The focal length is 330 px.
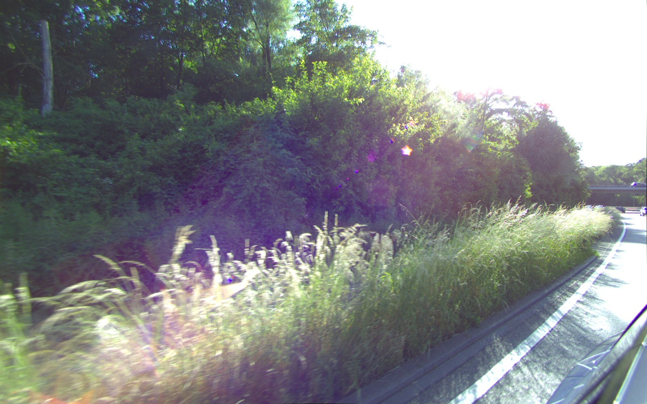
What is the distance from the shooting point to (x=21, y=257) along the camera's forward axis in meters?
4.20

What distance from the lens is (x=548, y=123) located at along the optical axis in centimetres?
4059

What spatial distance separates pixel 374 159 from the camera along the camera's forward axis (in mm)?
10209

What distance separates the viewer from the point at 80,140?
10804mm

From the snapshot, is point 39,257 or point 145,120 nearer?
point 39,257

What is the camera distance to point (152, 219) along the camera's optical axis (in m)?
5.92

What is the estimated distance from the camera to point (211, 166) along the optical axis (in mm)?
8156

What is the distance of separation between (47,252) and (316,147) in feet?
18.4

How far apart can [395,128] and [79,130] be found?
34.4 ft

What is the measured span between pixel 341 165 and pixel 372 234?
2227 millimetres

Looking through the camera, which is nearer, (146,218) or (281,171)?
(146,218)

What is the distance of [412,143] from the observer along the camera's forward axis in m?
11.5

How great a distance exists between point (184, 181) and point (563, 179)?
37.8 m

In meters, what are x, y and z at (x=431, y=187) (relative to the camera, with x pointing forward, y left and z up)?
(12.26, -4.13, 0.40)

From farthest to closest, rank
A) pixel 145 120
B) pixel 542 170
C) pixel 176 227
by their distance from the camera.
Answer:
pixel 542 170
pixel 145 120
pixel 176 227

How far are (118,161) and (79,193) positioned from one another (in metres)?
1.45

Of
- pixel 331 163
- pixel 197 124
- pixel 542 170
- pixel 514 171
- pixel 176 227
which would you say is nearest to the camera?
pixel 176 227

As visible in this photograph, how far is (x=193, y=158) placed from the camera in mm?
9273

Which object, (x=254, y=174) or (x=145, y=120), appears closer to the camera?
(x=254, y=174)

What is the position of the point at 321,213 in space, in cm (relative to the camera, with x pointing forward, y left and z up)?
(829, -7, -37)

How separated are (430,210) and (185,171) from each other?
26.4ft

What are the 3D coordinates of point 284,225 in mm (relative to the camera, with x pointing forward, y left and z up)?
(6944, 722, -549)

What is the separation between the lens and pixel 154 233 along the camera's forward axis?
222 inches
